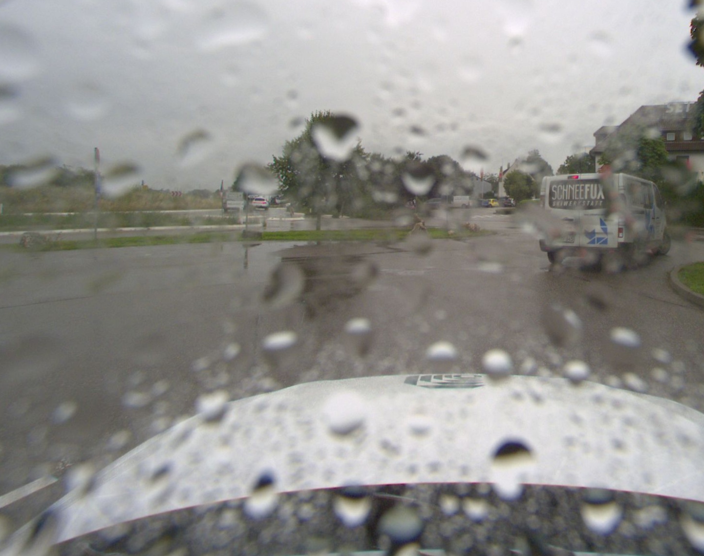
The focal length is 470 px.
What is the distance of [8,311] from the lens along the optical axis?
24.2 feet

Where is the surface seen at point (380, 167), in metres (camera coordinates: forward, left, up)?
(50.90, -3.26, 11.91)

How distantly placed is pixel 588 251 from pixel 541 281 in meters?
1.71

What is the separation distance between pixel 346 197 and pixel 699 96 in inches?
641

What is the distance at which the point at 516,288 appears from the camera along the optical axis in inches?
295

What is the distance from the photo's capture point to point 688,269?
26.9 ft

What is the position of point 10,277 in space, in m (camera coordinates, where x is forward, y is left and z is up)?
(10.15, 6.14, 0.13)

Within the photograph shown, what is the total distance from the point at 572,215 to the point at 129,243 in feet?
43.5

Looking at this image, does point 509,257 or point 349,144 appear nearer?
point 509,257

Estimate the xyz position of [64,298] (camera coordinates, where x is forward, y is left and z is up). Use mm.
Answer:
(8218, 4212, -216)

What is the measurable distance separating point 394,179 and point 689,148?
101 ft

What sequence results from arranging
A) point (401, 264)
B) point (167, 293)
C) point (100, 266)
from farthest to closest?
point (100, 266)
point (401, 264)
point (167, 293)

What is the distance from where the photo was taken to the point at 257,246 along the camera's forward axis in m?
17.4

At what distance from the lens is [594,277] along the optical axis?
8425mm

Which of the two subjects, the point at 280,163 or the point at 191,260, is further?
the point at 280,163

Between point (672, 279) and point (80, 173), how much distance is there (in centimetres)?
6887

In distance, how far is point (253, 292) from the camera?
7.97 meters

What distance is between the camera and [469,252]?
1272 centimetres

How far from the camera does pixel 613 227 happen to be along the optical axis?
842 centimetres

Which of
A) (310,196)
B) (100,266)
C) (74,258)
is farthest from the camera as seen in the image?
(310,196)

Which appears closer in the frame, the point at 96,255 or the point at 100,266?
the point at 100,266

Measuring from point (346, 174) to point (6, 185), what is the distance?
50031 millimetres

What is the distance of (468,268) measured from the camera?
9.66m
